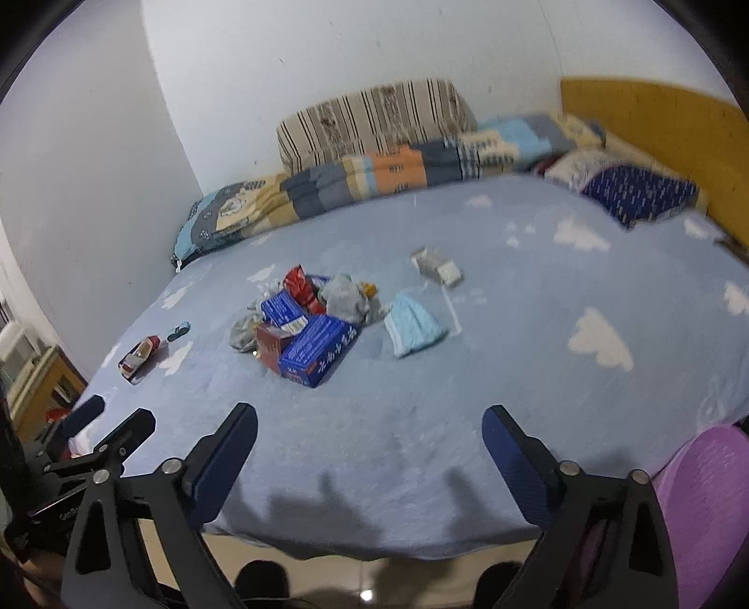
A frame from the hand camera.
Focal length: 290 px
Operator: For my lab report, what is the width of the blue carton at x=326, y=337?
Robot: 56 millimetres wide.
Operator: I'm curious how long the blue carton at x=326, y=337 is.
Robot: That's around 100 millimetres.
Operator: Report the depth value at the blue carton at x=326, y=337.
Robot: It's roughly 355 millimetres from the lens.
